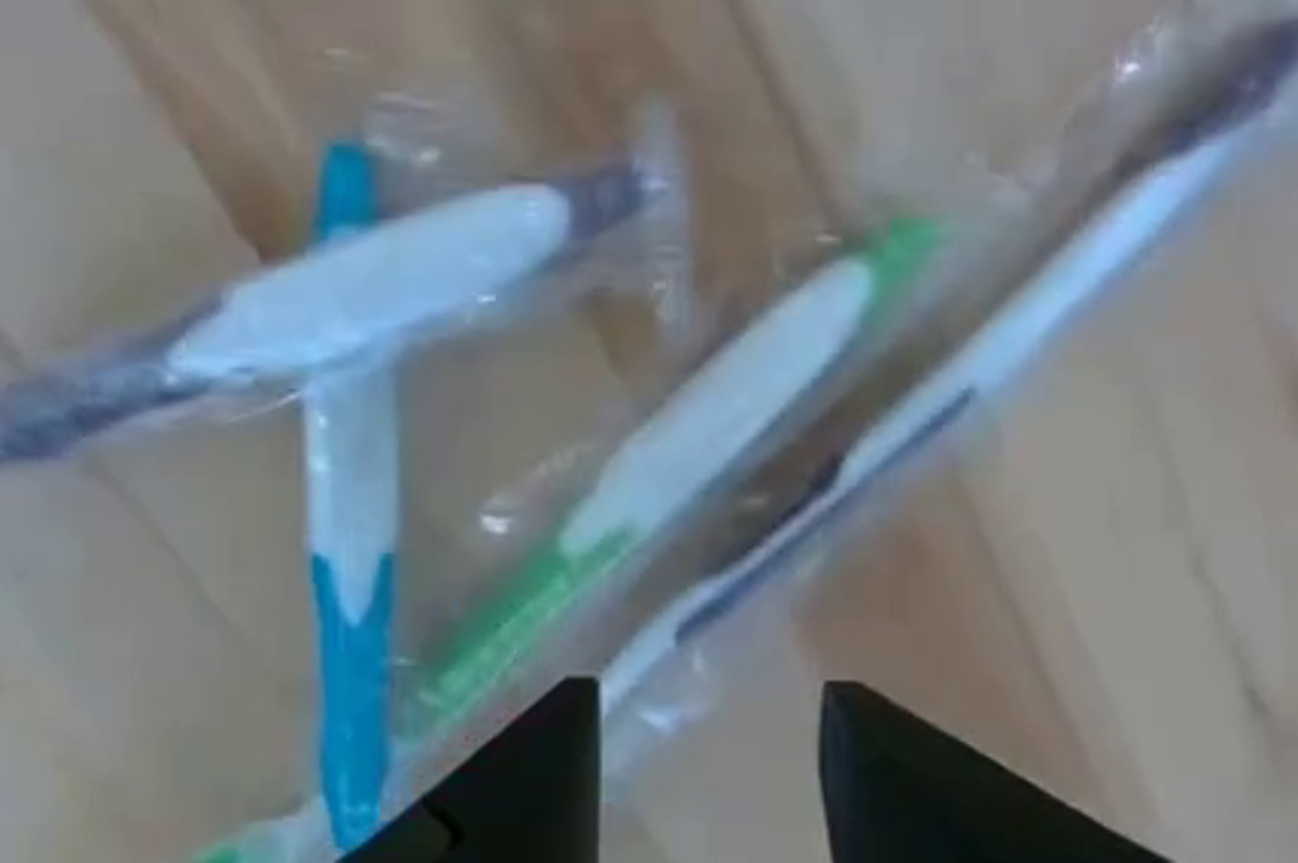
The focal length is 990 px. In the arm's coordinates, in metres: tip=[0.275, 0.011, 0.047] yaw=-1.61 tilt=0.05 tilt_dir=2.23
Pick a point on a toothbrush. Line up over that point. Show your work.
Toothbrush: at (351, 405)
Going straight down, the gripper lands at: (697, 521)
Offset right in the picture ≈ -0.052 m
Offset up in the picture ≈ 0.022 m
Picture right, in the arm's axes = (cos(yaw), sin(yaw)) = (cos(-1.61), sin(-1.61)) = (-0.039, -0.999)
Picture up, in the arm's axes = (-sin(yaw), cos(yaw)) = (0.999, -0.039)
Move = offset right * picture right + offset up * picture up = -0.052 * (-0.039, -0.999) + 0.022 * (0.999, -0.039) = (0.024, 0.051) m
Goal = tip + move = (0.275, 0.011) + (0.024, 0.051) = (0.299, 0.062) m
Distance to move = sqrt(0.024^2 + 0.051^2) = 0.056 m
Already lined up (within 0.02 m)? 0.056 >= 0.02, so no
